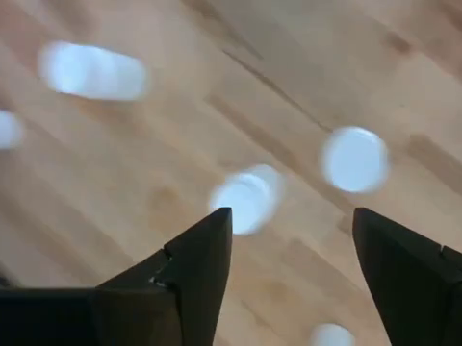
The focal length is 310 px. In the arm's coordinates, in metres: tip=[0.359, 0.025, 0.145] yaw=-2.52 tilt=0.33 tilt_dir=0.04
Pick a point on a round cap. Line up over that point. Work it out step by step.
Round cap: pixel (353, 160)
Where the gripper would land: (334, 161)
Offset right in the picture ≈ 0.016 m
Offset up in the picture ≈ 0.011 m
Picture right, in the arm's axes = (cos(yaw), sin(yaw)) = (cos(-2.52), sin(-2.52)) = (-0.813, -0.582)
Picture up, in the arm's axes = (-sin(yaw), cos(yaw)) = (0.582, -0.813)
Move = offset right × picture right + offset up × picture up = 0.016 × (-0.813, -0.582) + 0.011 × (0.582, -0.813) = (-0.007, -0.018) m
Target = tip + move = (0.359, 0.025) + (-0.007, -0.018) = (0.352, 0.007) m
Length of the move = √((-0.007)² + (-0.018)²) = 0.019 m
Already lined up (within 0.02 m)? 0.019 < 0.02, so yes
